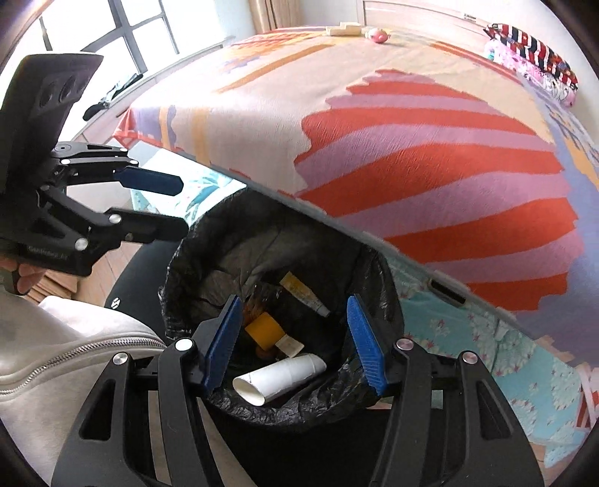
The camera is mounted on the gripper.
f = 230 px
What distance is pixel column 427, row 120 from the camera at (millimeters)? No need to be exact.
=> 105 millimetres
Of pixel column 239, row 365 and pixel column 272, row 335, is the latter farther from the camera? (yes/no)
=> yes
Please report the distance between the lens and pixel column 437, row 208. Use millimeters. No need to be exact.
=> 96 millimetres
